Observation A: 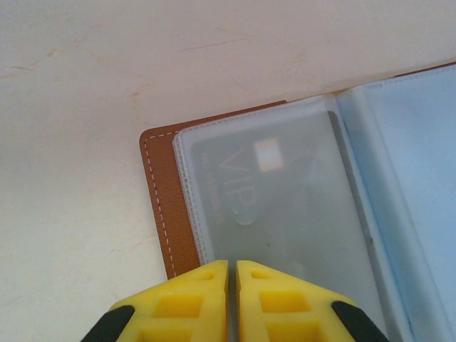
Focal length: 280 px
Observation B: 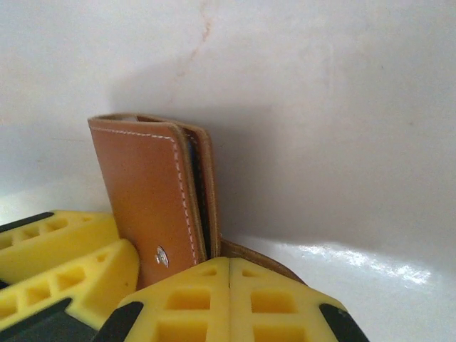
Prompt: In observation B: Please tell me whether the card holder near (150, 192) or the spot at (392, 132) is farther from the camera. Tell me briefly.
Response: The card holder near (150, 192).

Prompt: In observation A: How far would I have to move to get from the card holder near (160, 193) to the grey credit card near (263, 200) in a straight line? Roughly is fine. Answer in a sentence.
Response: It comes to 4 cm.

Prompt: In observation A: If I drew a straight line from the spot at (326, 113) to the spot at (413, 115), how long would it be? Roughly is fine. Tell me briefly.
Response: Estimated: 3 cm.

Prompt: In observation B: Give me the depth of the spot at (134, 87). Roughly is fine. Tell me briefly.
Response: 12 cm or so.

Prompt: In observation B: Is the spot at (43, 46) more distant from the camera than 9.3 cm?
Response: yes

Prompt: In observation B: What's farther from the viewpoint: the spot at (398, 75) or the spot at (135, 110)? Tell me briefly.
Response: The spot at (135, 110), by depth.

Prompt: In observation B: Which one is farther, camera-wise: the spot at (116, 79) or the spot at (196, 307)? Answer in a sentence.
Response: That would be the spot at (116, 79).

